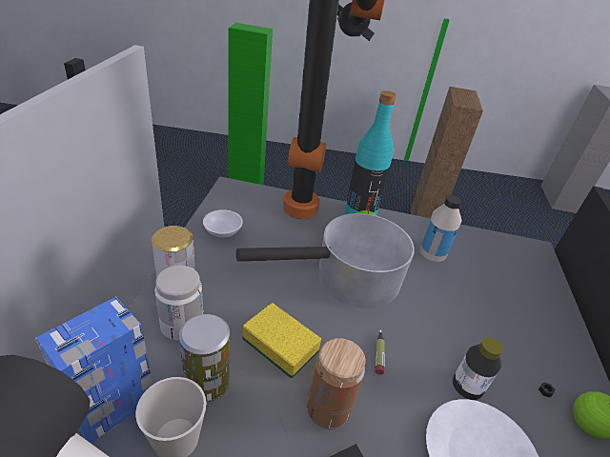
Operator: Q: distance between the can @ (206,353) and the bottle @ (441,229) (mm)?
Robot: 544
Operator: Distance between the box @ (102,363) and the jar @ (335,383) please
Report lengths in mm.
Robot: 280
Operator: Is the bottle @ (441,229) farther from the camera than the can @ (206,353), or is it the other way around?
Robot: bottle
